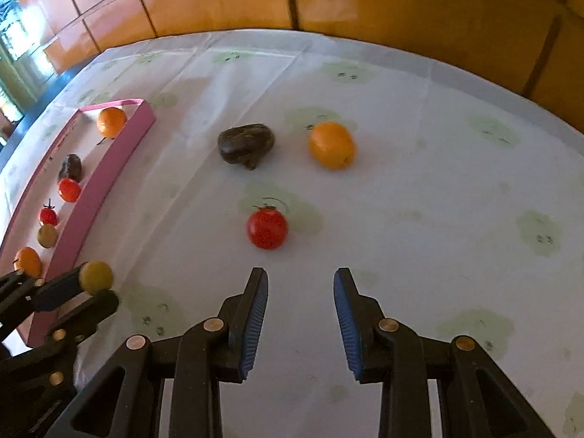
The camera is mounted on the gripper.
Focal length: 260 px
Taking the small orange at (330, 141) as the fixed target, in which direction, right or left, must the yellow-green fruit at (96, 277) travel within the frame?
right
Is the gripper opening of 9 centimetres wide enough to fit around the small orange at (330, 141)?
yes
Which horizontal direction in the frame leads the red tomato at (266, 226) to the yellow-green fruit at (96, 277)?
left
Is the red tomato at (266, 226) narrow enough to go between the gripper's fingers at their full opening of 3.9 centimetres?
yes
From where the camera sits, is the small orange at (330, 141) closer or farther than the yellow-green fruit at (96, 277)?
farther
